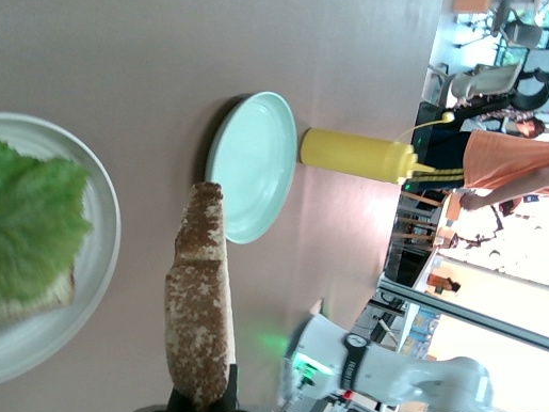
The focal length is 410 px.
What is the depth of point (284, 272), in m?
0.783
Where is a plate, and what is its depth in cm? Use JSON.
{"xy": [254, 152], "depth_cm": 56.7}
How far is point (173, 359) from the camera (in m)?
0.128
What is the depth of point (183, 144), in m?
0.453
